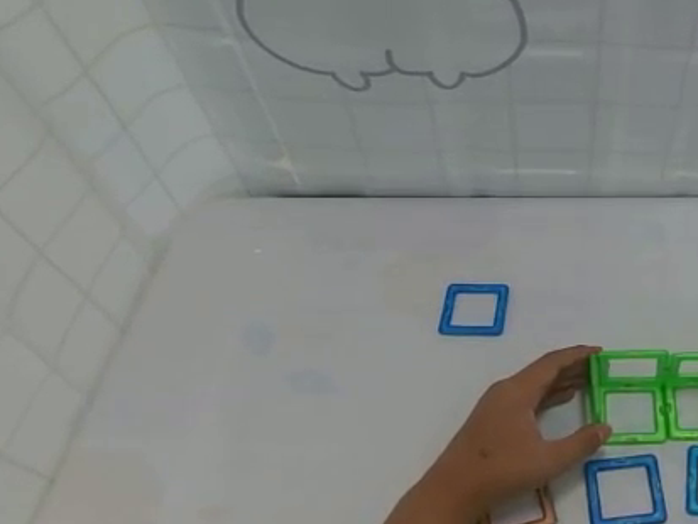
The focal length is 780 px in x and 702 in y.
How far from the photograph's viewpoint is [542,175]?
2.364ft

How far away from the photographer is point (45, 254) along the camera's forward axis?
0.659m

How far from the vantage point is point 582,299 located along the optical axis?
0.666 meters

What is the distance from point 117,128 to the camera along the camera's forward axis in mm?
712

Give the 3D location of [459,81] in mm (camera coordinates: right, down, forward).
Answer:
(85, -160, 631)

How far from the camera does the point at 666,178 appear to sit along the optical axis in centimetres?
68.9

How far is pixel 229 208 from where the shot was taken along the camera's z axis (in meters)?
0.852

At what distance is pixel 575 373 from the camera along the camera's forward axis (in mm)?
592

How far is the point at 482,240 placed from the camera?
746mm

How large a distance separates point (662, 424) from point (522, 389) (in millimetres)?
121

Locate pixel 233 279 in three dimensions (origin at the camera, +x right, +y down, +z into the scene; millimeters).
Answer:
(-97, 16, 783)

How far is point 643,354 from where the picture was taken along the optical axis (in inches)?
22.70

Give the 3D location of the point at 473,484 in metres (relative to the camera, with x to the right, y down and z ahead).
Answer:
(0.082, 0.164, 0.537)
